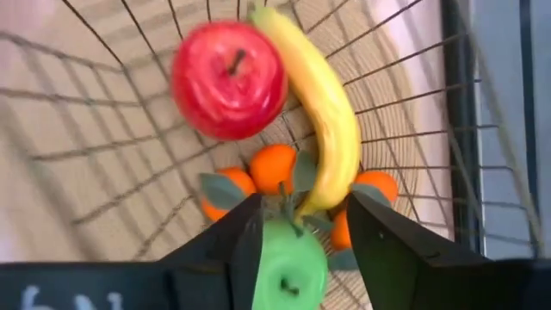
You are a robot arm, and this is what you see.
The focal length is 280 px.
**Question:** With pixel rows counted downward from the top edge, which has the larger row number, the yellow banana at <323, 112> or the green apple at <288, 267>?
**Answer:** the green apple

**Question:** If something is placed just left of the yellow banana at <323, 112> in the picture, is it on the side of the yellow banana at <323, 112> that faces the red apple at <228, 79>?
**Answer:** yes

**Question:** Reading the camera's view from left to right, is the gripper reached before the red apple at <228, 79>?
**Answer:** no

